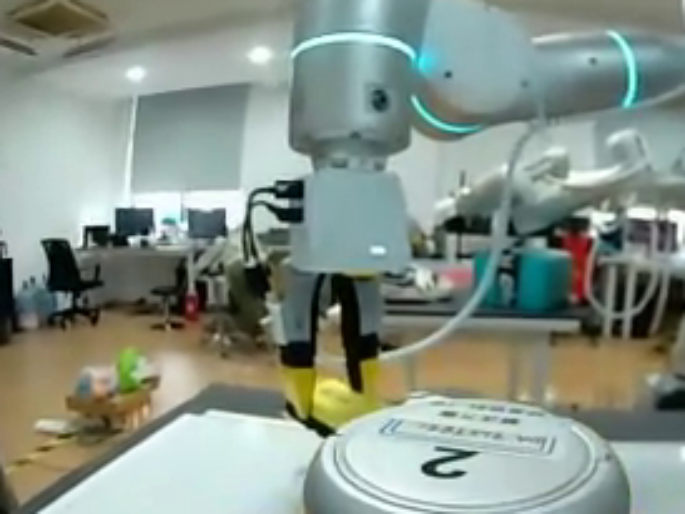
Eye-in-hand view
[request] Who is nearer to the camera, the spot at pixel <626, 196> or the spot at pixel <475, 219>?
[reply] spot at pixel <626, 196>
[request] How much extra distance from the camera does the spot at pixel <79, 201> have compared with the spot at pixel <314, 264>, in meters? Roughly is fine.
[reply] 4.9
[request] dist the spot at pixel <79, 201> to the spot at pixel <314, 264>, in meters? Roughly is fine.
[reply] 5.7
